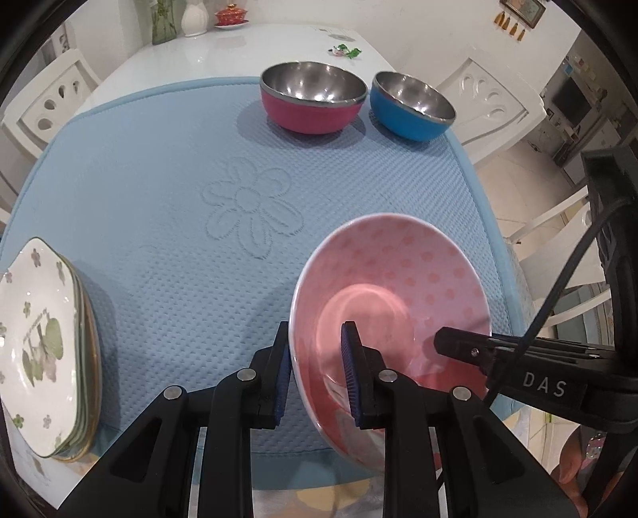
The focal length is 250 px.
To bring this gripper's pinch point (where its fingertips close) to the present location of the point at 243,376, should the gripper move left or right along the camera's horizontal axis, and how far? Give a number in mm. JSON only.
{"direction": "left", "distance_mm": 25}

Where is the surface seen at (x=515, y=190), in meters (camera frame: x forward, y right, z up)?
(1.624, 1.834, 0.698)

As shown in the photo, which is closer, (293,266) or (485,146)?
(293,266)

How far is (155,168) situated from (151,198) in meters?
0.043

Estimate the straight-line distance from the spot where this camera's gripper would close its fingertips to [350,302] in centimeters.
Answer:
4.5

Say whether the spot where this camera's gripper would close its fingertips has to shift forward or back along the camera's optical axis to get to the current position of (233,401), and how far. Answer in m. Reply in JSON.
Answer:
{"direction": "back", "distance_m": 0.066}

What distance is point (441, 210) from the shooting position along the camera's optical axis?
0.243 meters

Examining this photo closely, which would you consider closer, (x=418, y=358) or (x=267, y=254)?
(x=418, y=358)

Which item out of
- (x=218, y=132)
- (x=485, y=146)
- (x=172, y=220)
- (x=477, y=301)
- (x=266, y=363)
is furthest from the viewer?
(x=485, y=146)

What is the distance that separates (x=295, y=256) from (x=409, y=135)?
0.703ft

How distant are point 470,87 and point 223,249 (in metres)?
0.809

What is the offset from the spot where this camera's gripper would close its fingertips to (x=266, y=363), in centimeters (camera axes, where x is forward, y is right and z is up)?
(-4.3, -1.9, -0.3)

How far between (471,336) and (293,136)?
257 mm

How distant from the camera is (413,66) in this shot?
718mm

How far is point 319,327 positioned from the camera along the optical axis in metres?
0.152

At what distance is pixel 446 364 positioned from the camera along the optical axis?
5.42 inches

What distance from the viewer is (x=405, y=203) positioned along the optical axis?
23.6 cm

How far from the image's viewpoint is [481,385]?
10.7 cm

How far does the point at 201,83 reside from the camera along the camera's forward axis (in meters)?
0.277

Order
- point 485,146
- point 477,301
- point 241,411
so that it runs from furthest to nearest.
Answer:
point 485,146 > point 477,301 > point 241,411

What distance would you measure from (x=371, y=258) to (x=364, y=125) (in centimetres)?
21.7

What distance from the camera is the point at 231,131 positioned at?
0.241 meters

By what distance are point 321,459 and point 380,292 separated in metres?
0.134

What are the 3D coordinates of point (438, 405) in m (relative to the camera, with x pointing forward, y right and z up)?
(0.065, 0.041, -0.047)

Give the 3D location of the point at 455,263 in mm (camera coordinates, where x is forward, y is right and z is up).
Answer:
(143, 92, 1)

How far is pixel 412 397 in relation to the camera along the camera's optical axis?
6.4 centimetres

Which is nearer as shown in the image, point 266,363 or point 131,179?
point 266,363
